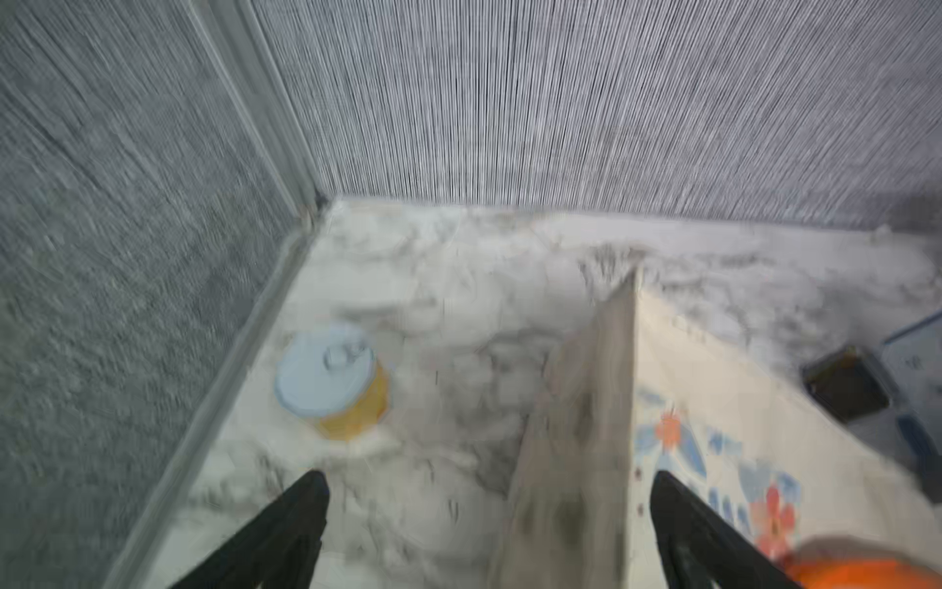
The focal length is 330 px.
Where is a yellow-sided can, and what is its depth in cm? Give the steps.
Position in the image: (331, 383)
Edge pixels: (298, 332), (361, 432)
Span in the image = sqrt((361 - 298)^2 + (432 - 332)^2) = 118 px
Actual span ≈ 8.9 cm
Depth = focal length * actual span / span in the image = 330 * 8.9 / 118 = 24.9 cm
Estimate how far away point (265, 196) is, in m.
0.41
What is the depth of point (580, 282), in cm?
37.6
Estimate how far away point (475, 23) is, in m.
0.33
